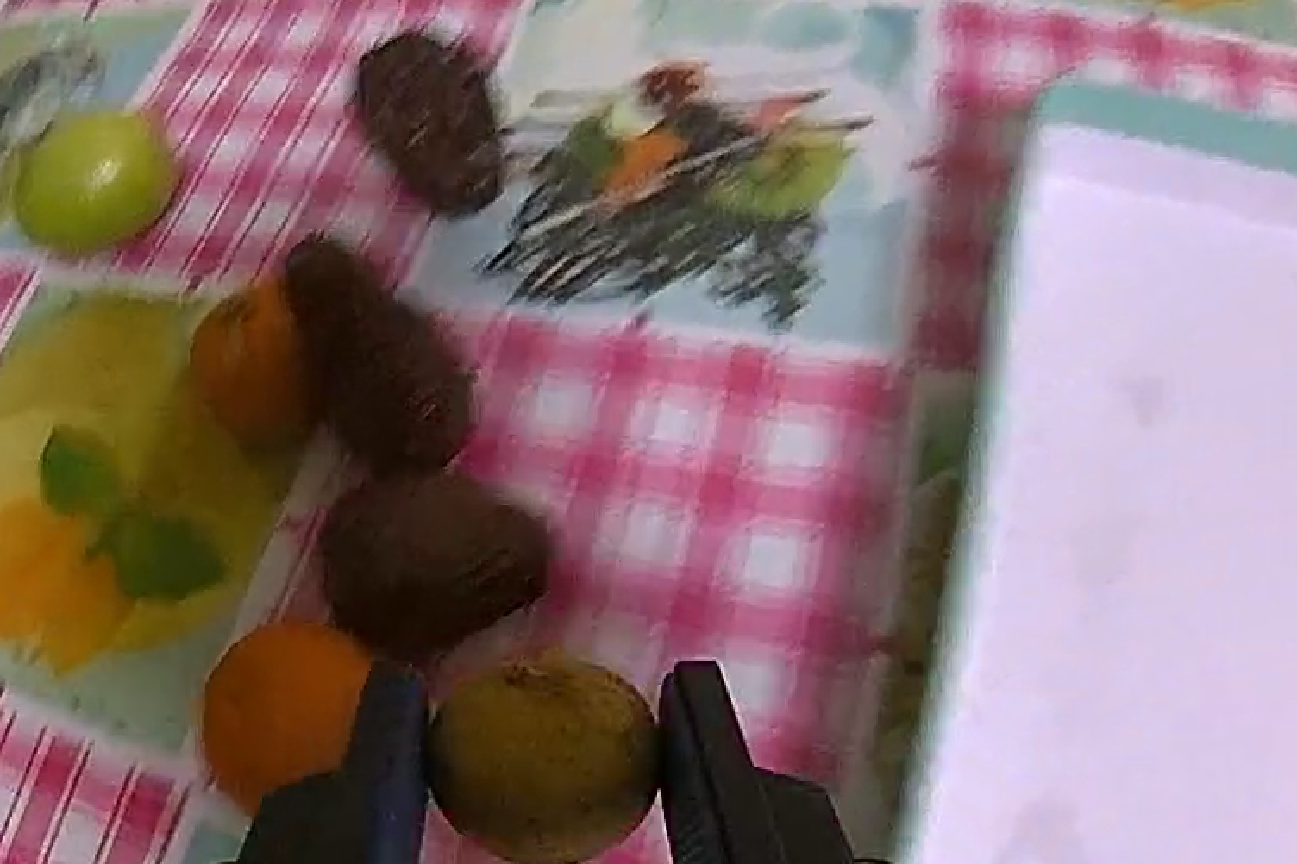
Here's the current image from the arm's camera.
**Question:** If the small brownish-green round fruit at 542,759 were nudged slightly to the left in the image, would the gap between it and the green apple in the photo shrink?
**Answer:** yes

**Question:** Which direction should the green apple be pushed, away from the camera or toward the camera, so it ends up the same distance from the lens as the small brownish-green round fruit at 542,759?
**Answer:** toward the camera

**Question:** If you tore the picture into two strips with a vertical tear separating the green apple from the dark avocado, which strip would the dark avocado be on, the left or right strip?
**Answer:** right

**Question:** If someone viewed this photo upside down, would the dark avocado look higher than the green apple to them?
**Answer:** yes

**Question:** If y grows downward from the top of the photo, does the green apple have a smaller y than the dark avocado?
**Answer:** yes

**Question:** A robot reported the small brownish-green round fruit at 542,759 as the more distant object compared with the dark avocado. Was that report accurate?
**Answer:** no

